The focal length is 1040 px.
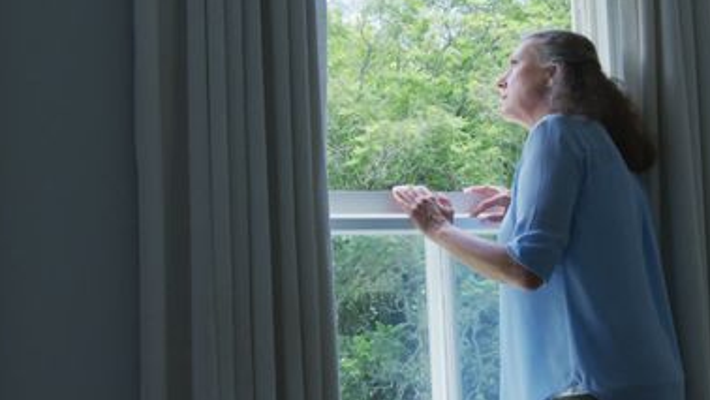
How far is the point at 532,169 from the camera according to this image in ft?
6.98

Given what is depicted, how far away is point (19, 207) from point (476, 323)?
107 cm

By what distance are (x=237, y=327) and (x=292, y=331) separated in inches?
4.0

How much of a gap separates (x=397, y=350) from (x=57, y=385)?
778 mm

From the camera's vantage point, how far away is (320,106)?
6.68 feet

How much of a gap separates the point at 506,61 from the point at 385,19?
319mm

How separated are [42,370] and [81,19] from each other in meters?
0.64

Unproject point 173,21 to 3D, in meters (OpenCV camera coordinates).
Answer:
(-0.34, -0.33, 1.94)

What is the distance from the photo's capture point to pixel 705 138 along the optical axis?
238cm

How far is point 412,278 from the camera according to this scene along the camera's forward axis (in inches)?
92.9

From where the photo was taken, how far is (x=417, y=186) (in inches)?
91.9

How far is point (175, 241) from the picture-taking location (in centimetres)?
191

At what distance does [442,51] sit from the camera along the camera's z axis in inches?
95.6

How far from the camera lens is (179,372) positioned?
6.19ft

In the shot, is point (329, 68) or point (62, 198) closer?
point (62, 198)

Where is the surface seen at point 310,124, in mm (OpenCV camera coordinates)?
(-84, -144, 1996)

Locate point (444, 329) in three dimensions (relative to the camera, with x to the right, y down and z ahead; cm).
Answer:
(20, 30, 236)

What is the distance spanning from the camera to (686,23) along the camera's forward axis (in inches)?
94.4

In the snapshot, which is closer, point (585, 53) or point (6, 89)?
point (6, 89)

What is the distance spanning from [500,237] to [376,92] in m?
0.43

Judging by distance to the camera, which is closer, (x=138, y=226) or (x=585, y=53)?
(x=138, y=226)
